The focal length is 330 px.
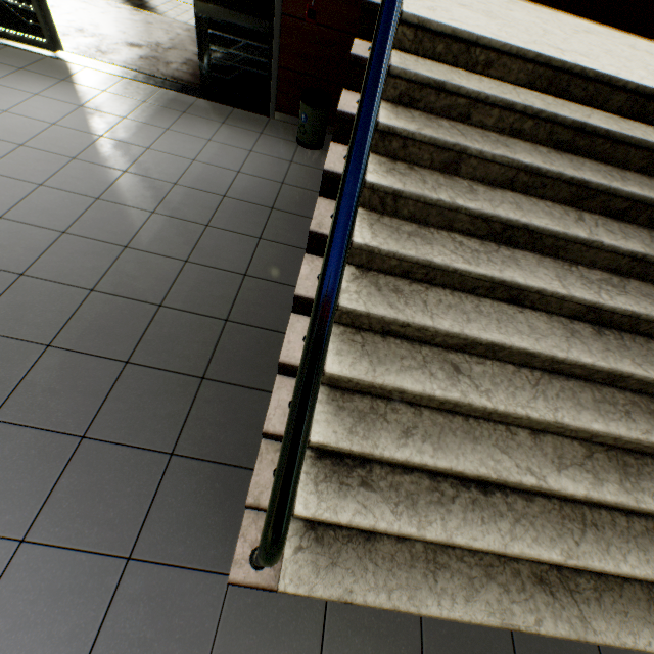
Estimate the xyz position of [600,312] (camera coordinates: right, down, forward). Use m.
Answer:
(1.56, -0.08, 1.86)

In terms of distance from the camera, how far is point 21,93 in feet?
12.3

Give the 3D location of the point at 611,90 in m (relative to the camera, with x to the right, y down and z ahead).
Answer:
(1.73, -1.44, 1.99)

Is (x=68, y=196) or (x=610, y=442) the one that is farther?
(x=68, y=196)

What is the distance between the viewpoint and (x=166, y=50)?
517 centimetres

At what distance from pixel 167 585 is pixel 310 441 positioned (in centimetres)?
97

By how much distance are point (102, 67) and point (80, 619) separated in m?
6.02

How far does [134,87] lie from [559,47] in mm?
4811

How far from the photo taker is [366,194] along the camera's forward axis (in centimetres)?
180

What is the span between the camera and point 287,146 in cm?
420

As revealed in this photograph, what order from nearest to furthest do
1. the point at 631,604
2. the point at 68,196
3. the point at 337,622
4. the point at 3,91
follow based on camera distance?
1. the point at 337,622
2. the point at 631,604
3. the point at 68,196
4. the point at 3,91

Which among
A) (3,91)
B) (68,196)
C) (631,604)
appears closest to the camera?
(631,604)

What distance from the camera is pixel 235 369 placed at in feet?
7.48

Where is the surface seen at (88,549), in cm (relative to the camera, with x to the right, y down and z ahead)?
(-116, 108, 159)

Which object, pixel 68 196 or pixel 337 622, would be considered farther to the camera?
pixel 68 196

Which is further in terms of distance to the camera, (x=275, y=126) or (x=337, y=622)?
(x=275, y=126)

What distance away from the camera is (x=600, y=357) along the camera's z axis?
1.79m

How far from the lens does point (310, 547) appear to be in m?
1.62

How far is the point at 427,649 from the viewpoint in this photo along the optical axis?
1617 millimetres

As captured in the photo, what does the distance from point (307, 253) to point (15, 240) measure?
2.45 m

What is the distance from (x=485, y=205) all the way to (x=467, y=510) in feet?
5.34

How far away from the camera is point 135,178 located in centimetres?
326

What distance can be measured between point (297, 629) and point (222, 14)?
576 cm
